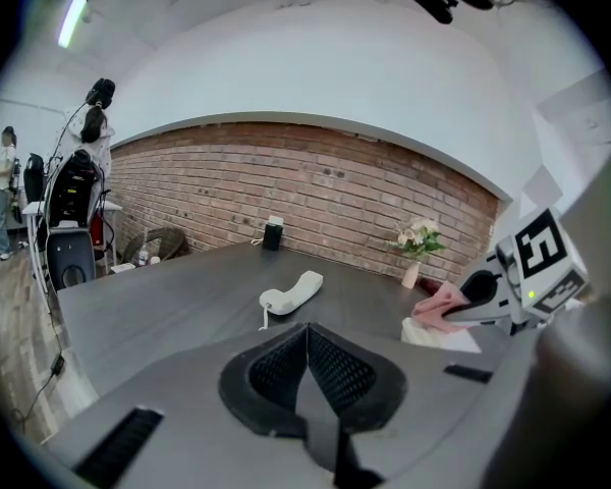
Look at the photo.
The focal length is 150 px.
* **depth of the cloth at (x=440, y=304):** 16cm
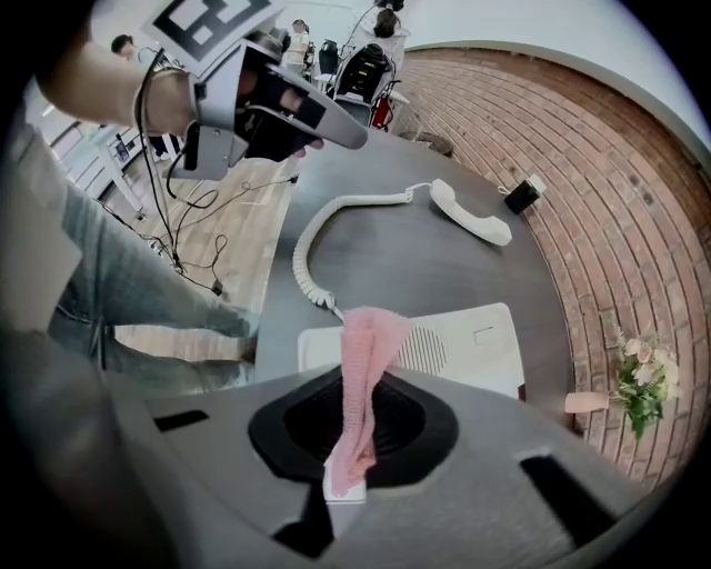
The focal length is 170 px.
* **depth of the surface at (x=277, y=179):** 121cm
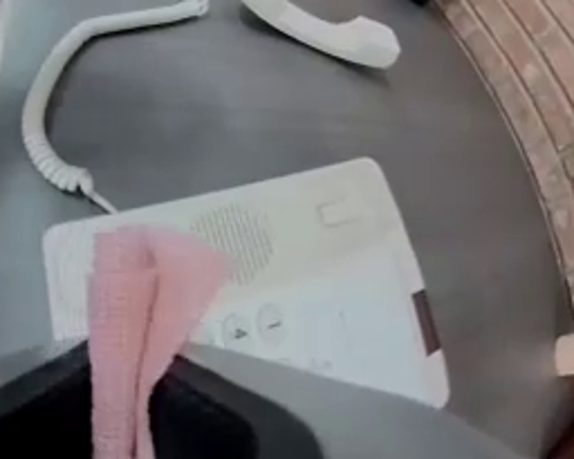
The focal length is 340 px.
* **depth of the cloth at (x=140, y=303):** 8cm
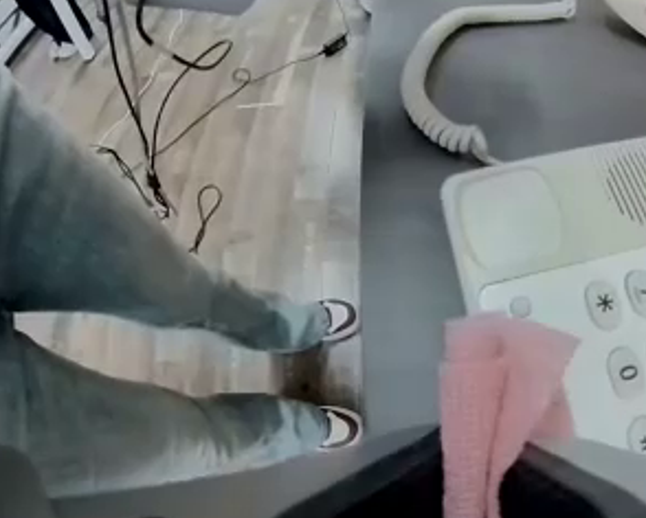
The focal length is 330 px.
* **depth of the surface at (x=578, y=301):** 10cm
